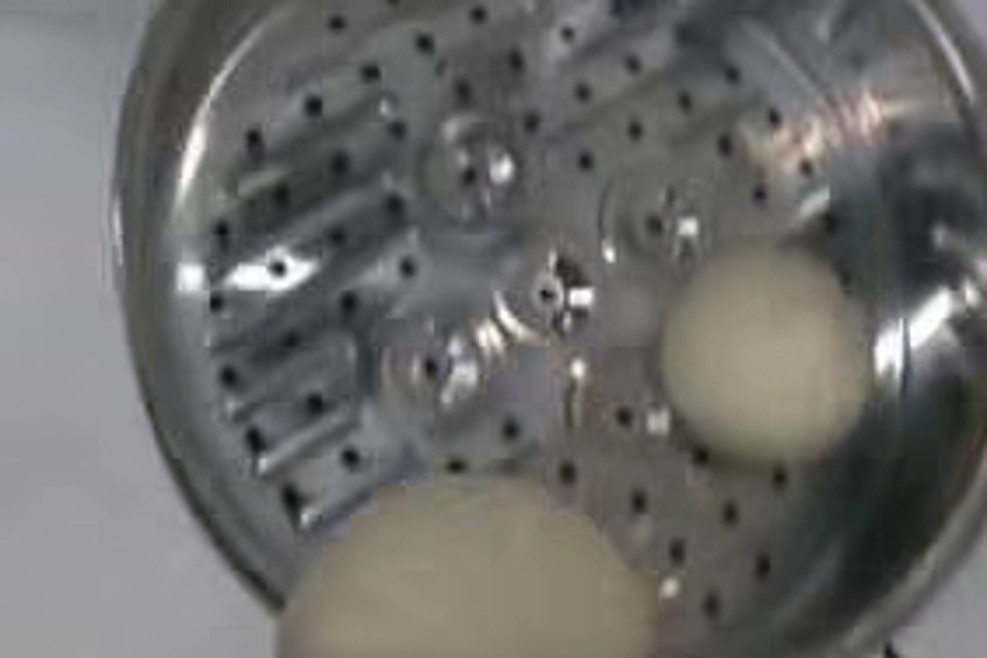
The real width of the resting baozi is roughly 6.8 cm.
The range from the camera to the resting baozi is 39.3 cm.
